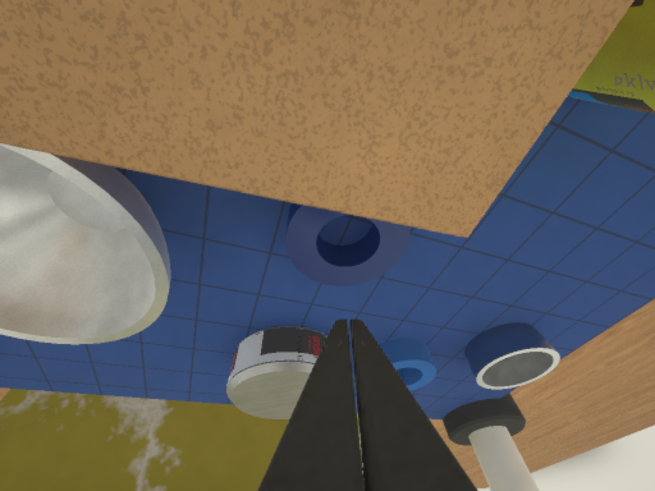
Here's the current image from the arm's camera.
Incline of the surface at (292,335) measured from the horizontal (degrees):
90
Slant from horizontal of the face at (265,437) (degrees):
90
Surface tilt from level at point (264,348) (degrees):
90
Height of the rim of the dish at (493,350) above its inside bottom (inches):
0.8
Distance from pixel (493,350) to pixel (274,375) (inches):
6.6
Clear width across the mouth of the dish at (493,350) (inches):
2.2
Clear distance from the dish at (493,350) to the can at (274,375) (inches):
4.4
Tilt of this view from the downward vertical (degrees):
37
